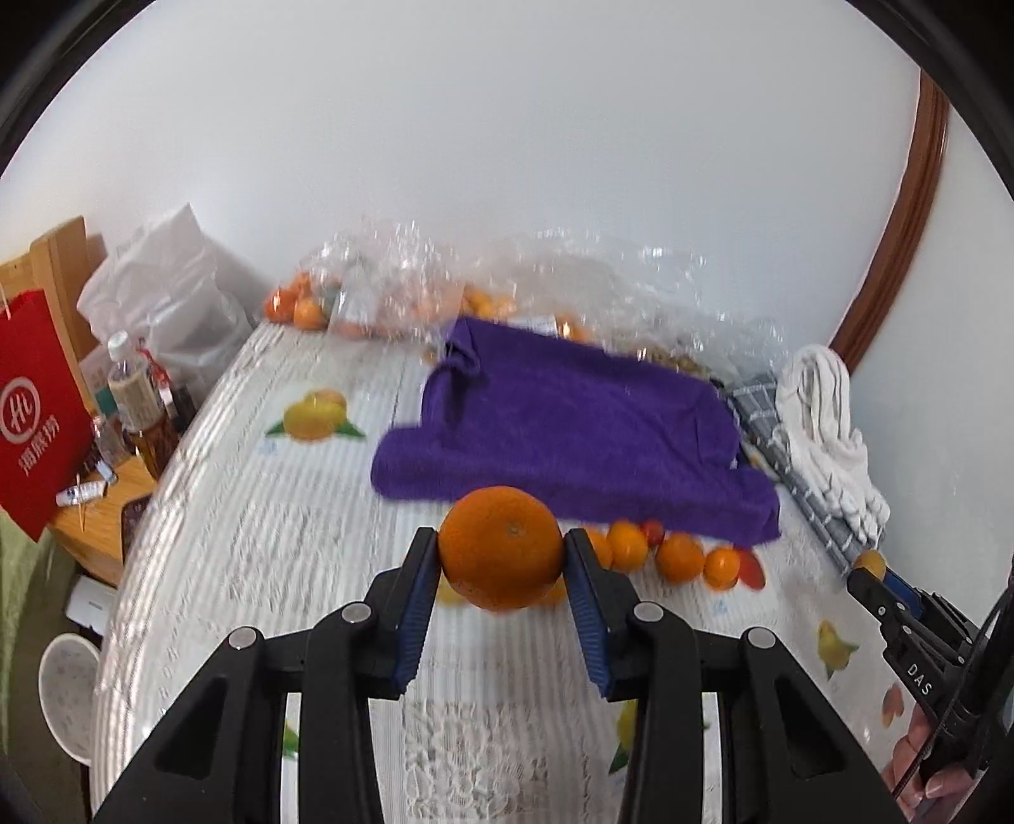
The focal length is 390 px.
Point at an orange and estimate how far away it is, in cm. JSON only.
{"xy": [498, 539], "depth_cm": 10.7}
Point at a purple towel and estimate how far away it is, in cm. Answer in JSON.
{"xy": [603, 436], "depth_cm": 37.2}
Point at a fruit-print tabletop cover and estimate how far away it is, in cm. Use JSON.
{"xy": [265, 527], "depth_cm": 22.4}
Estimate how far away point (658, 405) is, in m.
0.436
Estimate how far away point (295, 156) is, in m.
0.350
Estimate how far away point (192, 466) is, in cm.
23.5
